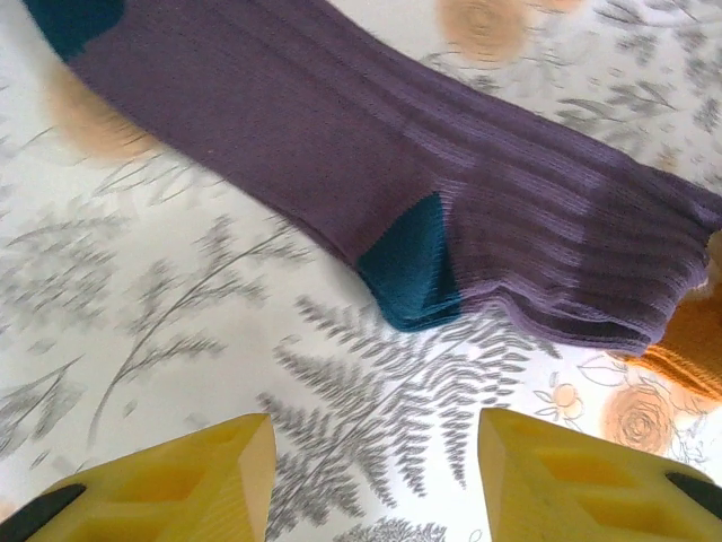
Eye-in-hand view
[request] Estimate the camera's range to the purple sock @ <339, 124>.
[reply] Around 167mm.
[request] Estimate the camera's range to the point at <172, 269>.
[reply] Around 152mm.
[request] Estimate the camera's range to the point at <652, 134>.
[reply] Around 205mm.
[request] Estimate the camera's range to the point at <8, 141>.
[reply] Around 140mm.
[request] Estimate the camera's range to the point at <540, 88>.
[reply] Around 190mm.
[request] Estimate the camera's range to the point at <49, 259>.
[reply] Around 142mm.
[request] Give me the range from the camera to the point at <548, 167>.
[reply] Around 184mm.
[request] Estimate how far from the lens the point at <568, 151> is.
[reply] Around 187mm.
